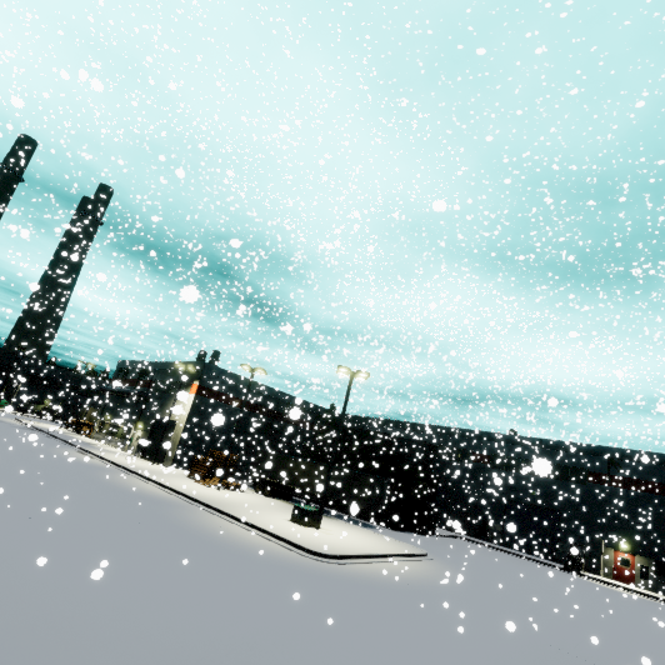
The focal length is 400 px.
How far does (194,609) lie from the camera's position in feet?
31.6

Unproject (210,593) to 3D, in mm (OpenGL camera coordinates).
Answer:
(-3365, -7326, -10859)

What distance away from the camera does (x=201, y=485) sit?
31108 millimetres

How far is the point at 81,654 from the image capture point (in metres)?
6.91

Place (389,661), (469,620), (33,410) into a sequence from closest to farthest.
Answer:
(389,661)
(469,620)
(33,410)

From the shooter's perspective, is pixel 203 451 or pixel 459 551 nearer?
pixel 459 551

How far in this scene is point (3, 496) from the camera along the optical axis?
1611 cm

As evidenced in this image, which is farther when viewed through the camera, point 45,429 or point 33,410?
point 33,410

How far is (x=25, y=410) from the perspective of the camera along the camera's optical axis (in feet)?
247

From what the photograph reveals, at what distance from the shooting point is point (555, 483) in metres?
36.2

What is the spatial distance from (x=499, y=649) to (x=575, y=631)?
6346mm

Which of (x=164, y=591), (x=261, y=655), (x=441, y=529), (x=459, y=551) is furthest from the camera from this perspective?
(x=441, y=529)

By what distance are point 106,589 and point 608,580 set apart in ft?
121

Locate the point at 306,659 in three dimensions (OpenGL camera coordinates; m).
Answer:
(-0.54, -7.18, -8.32)

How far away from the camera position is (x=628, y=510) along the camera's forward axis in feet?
105

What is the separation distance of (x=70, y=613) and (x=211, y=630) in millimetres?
2912

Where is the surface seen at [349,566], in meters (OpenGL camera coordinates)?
(0.79, -10.54, -17.14)

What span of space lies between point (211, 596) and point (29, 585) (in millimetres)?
4186

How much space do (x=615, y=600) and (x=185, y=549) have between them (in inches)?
1045

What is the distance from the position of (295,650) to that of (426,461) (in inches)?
1290

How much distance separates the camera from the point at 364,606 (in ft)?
40.7

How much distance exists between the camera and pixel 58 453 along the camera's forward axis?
108 ft

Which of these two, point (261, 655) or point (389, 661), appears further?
point (389, 661)
